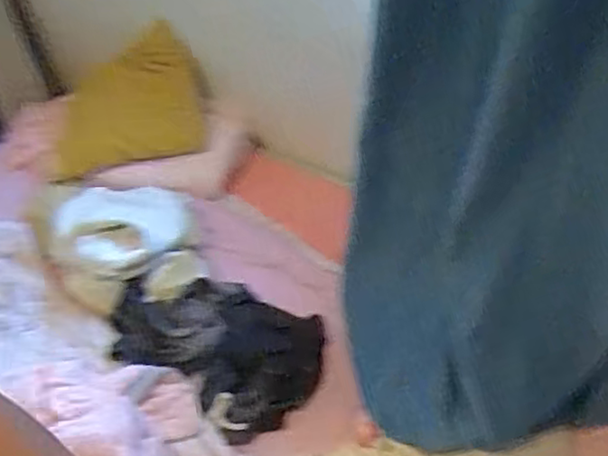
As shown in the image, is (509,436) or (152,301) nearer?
(509,436)

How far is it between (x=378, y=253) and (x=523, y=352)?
0.342m

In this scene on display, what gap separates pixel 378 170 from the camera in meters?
1.320

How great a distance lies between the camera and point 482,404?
1206mm

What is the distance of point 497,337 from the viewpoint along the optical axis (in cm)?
118.6

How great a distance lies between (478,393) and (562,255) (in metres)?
0.294

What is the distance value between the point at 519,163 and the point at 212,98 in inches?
44.55

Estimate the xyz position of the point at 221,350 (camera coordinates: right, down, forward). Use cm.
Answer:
(-17.1, 25.7, 143.6)

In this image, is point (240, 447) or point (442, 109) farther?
point (240, 447)

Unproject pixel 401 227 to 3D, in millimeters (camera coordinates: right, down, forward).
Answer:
(192, -2, 1312)

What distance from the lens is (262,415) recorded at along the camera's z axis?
1.366 m

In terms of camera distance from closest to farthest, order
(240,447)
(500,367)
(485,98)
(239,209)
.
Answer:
(485,98), (500,367), (240,447), (239,209)

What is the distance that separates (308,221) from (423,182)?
64.4 centimetres

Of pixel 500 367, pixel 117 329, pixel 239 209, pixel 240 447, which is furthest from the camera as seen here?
pixel 239 209

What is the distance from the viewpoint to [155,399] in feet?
4.583

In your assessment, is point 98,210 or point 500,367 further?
point 98,210

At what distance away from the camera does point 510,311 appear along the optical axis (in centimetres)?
117.0

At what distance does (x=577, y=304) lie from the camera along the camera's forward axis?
1121 millimetres

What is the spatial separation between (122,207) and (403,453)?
33.43 inches

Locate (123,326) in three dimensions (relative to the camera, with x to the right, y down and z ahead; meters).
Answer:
(-0.384, 0.209, 1.469)

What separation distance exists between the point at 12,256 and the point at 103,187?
262mm

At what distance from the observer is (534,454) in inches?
47.02

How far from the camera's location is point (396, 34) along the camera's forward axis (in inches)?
43.62
